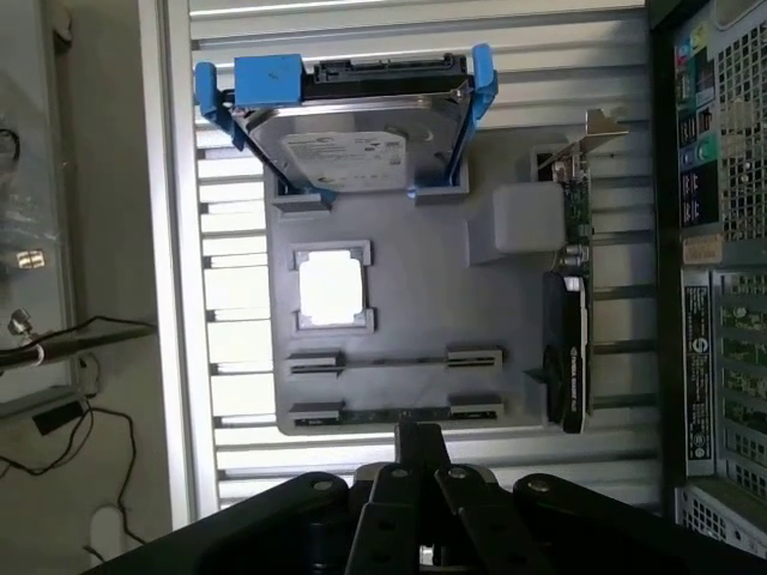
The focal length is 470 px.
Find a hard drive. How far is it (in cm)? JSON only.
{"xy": [346, 150], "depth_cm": 24.1}
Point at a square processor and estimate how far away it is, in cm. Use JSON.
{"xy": [330, 289], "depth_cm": 32.5}
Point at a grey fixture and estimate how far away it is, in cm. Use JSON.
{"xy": [396, 289], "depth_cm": 33.6}
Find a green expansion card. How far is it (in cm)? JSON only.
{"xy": [578, 213], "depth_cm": 26.4}
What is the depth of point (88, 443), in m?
1.23
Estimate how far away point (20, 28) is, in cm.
110.2
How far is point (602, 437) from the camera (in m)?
0.34
